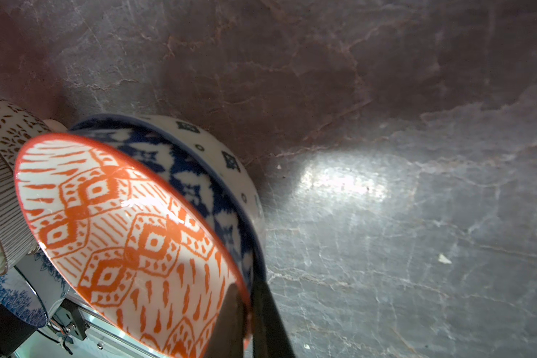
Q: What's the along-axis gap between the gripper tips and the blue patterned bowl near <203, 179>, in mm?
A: 6 millimetres
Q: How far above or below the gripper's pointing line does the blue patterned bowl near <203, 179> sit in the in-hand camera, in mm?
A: 47 millimetres up
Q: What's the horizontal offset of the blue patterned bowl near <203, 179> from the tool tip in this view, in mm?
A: 14 millimetres to the left
